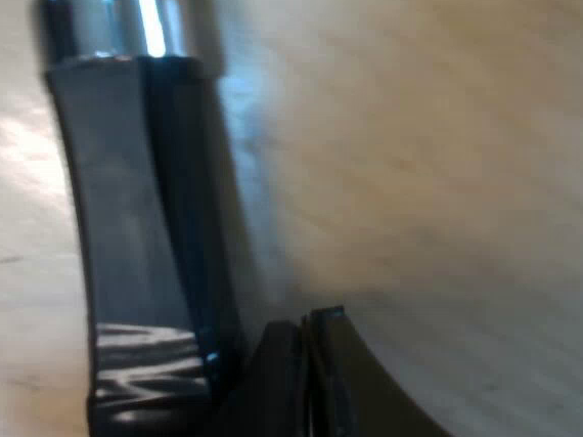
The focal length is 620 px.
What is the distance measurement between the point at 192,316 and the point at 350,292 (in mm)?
38

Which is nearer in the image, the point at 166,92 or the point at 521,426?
the point at 166,92

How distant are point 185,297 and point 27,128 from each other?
0.05 meters

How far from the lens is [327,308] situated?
123mm

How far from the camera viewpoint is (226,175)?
11.9cm

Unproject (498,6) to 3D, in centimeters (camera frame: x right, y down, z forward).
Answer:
(3.6, -3.7, 11.0)

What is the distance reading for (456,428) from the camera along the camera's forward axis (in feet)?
0.42

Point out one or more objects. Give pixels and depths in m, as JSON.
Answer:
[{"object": "handle", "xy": [132, 220], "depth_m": 0.096}, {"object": "bright chrome collar", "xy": [127, 15], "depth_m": 0.092}]

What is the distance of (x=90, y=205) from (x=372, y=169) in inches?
2.03

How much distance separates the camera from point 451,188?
118 mm

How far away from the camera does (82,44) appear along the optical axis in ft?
0.30

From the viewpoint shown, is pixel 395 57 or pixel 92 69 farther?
pixel 395 57

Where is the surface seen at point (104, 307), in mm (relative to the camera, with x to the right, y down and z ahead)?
(-29, 14, 98)

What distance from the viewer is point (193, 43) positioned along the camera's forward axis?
0.10m

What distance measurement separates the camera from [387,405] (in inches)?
3.16

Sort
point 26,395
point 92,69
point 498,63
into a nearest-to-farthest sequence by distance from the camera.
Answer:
1. point 92,69
2. point 498,63
3. point 26,395

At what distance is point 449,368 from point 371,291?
0.075 feet

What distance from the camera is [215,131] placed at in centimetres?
11.8
